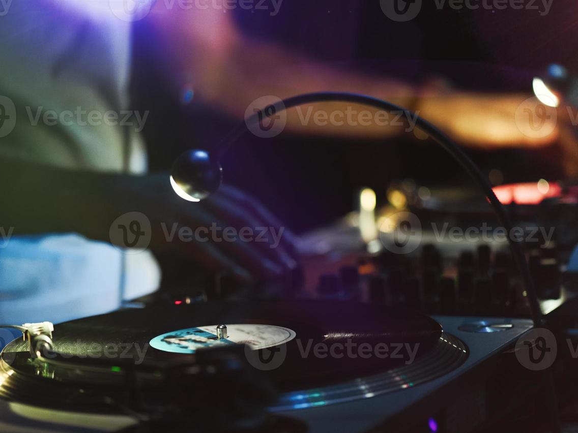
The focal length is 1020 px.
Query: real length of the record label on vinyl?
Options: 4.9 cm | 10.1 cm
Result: 10.1 cm
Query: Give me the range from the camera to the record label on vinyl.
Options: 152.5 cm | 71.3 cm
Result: 71.3 cm
